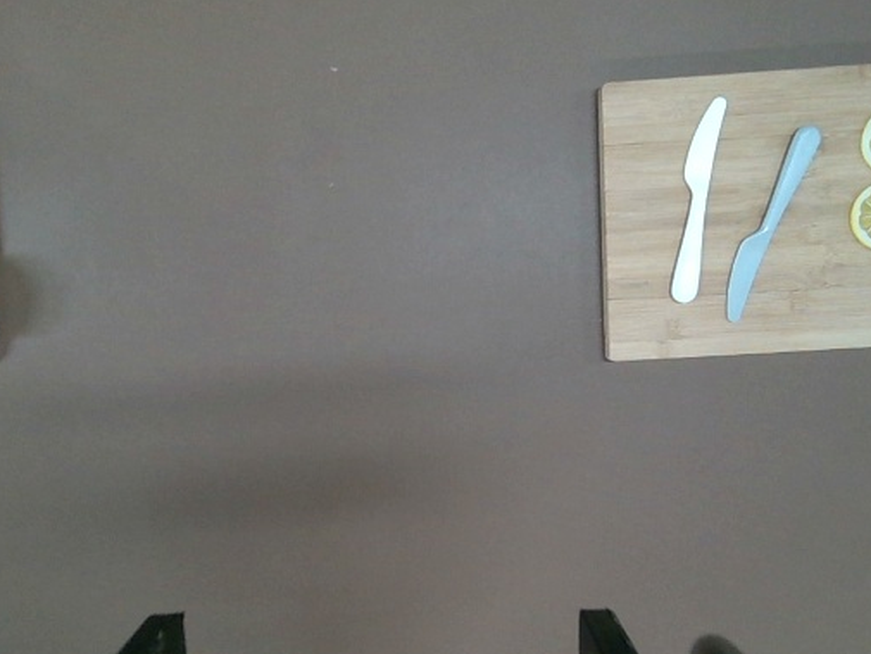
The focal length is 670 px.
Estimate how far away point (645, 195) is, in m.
0.576
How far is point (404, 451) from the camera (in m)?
0.627
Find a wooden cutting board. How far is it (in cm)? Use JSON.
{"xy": [827, 290], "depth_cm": 58.2}
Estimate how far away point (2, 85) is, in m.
0.589
